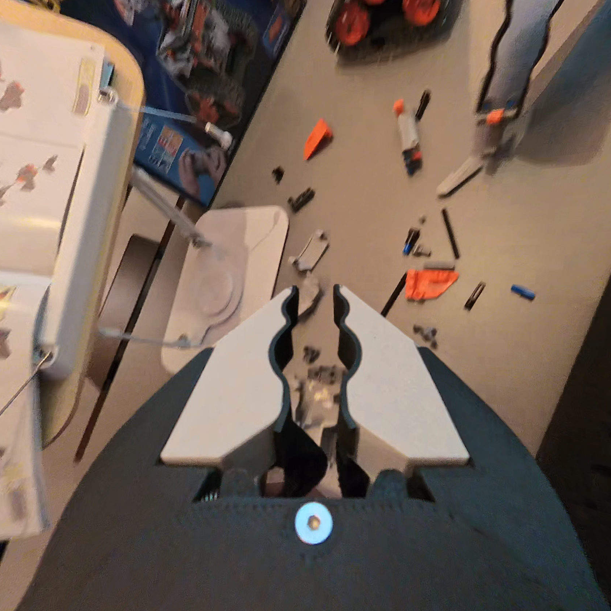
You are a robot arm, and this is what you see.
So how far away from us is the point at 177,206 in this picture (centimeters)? 47.9 centimeters
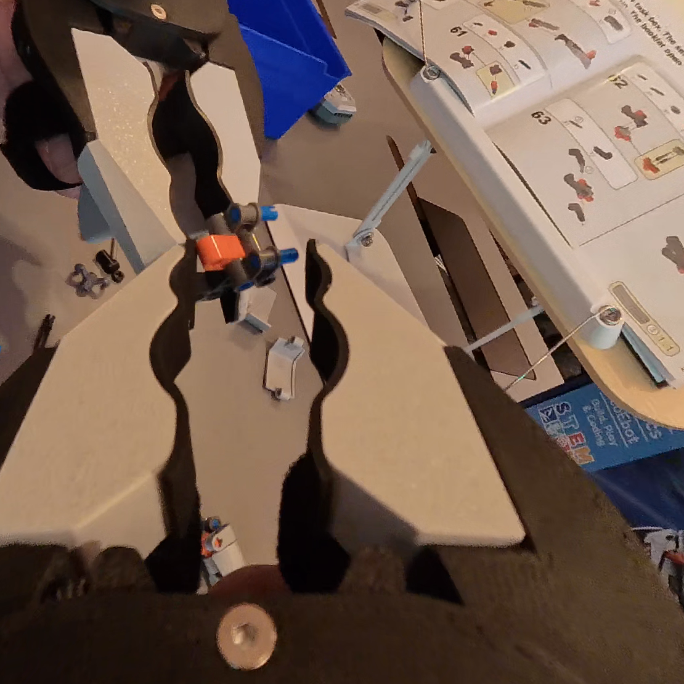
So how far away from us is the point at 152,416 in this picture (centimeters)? 7.5 centimeters
